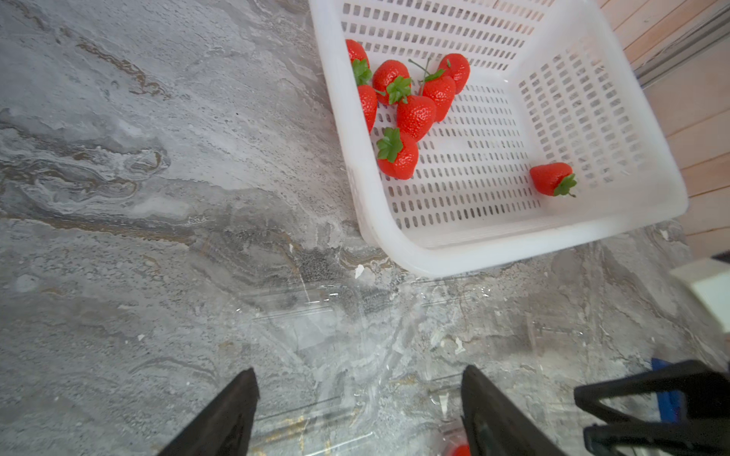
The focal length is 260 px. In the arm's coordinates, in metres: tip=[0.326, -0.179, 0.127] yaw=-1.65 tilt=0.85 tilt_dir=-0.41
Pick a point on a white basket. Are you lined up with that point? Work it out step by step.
White basket: pixel (551, 102)
Where the gripper would land if lowered vertically: (309, 350)
Error right in the image ≈ 0.276 m
Error up in the image ≈ 0.261 m
Image right, in the arm's axes = (cos(yaw), sin(yaw)) = (cos(-1.65), sin(-1.65)) = (-0.079, -0.997)
Image up, in the arm's axes = (-sin(yaw), cos(yaw)) = (0.997, -0.079)
Move = error right · image right + error up · image up = 0.276 · (-0.079, -0.997) + 0.261 · (0.997, -0.079) = (0.238, -0.296) m
Target = tip + move = (0.326, -0.179) + (0.238, -0.296) = (0.564, -0.475) m
Length of the move = √(0.238² + (-0.296)²) = 0.380 m
Lined up (within 0.02 m)? 0.380 ≥ 0.02, so no
